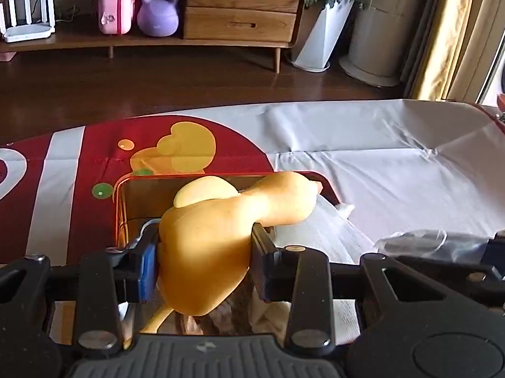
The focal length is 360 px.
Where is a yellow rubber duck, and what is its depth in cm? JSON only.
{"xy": [203, 252], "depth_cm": 12.5}
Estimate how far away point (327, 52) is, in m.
1.69
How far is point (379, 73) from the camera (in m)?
1.69
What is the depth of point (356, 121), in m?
0.50
